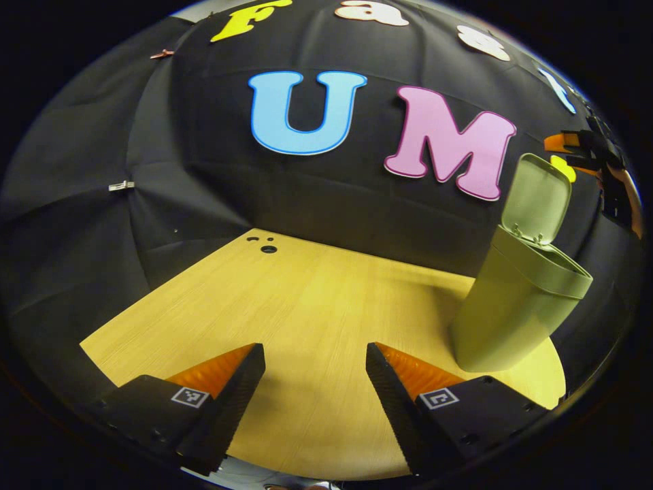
Q1. Estimate depth: the wooden desktop near (300,305).
a: 18 inches b: 38 inches c: 9 inches
A1. a

Q2. Estimate depth: the point at (303,335).
a: 24 inches b: 58 inches c: 37 inches d: 15 inches
A2. d

Q3. Estimate depth: the point at (230,292).
a: 29 inches b: 7 inches c: 18 inches d: 11 inches
A3. c

Q4. Estimate depth: the point at (318,237).
a: 42 inches b: 90 inches c: 29 inches d: 62 inches
A4. c

Q5. Estimate depth: the point at (449,329).
a: 27 inches b: 17 inches c: 42 inches
A5. b

Q6. Estimate depth: the point at (223,304).
a: 10 inches b: 6 inches c: 16 inches
A6. c

Q7. From this vantage point, how far off is the point at (154,146)?
a: 10 inches b: 39 inches c: 19 inches
A7. c

Q8. What's the distance to the point at (400,184) from the camera position?
a: 13 inches b: 22 inches
A8. b

